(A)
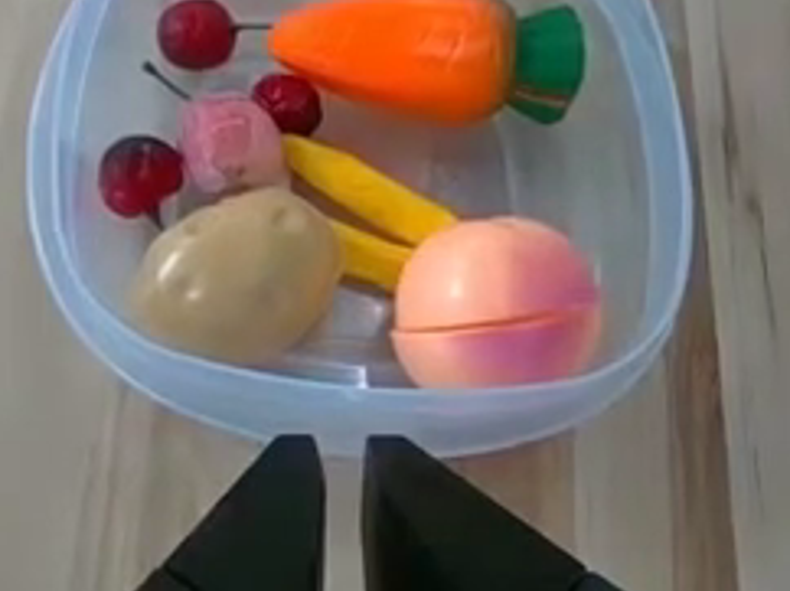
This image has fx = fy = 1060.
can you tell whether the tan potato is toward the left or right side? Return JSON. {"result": "left"}
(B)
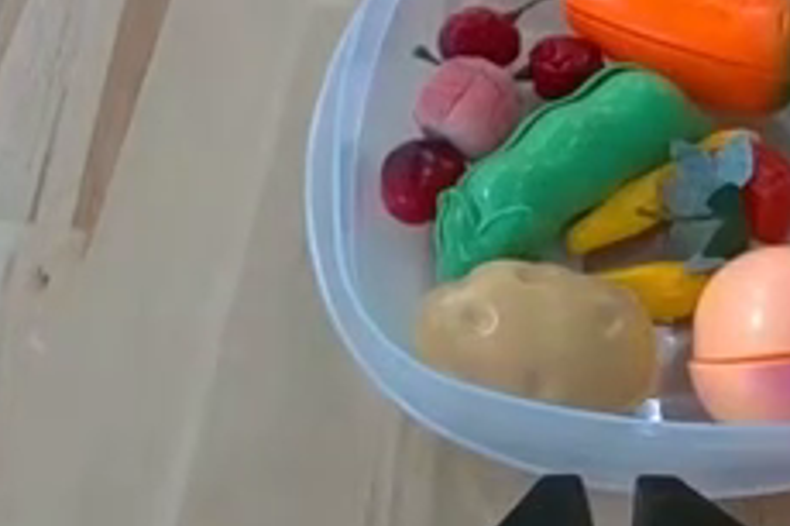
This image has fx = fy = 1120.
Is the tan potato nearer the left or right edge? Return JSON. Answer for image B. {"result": "right"}
